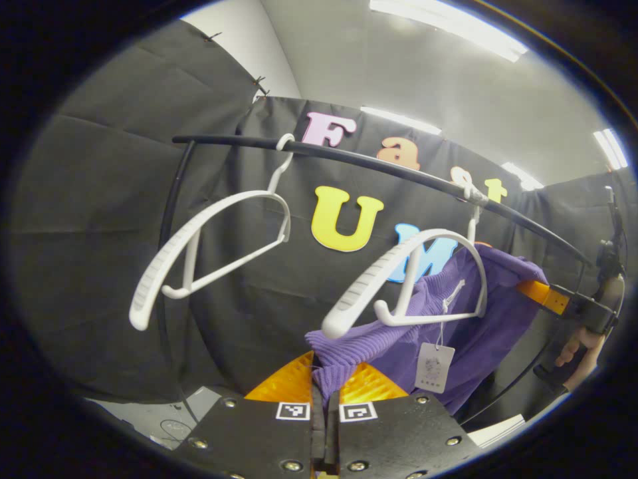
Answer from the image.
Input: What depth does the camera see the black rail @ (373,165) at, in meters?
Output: About 0.253 m.
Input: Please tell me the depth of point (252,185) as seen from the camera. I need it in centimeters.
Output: About 94.7 cm.
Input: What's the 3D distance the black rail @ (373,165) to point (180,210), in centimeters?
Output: About 88.6 cm.
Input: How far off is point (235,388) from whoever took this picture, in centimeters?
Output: About 88.6 cm.
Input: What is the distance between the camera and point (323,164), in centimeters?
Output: About 99.8 cm.
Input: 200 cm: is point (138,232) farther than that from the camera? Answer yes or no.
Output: No.
